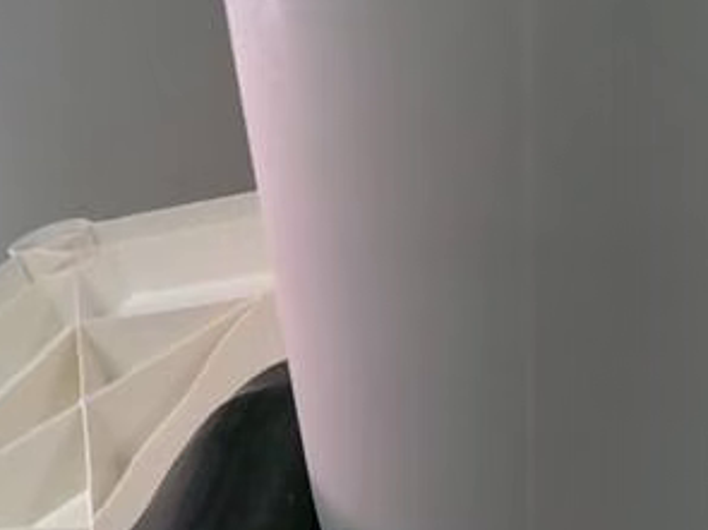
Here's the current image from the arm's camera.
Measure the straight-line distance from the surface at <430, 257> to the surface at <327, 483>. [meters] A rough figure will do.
0.02
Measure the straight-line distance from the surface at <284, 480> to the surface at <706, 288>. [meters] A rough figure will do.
0.03
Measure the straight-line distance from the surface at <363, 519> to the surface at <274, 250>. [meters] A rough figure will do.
0.02
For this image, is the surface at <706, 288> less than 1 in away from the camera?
no
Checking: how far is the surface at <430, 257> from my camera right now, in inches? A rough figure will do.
2
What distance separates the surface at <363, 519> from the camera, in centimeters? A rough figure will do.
6
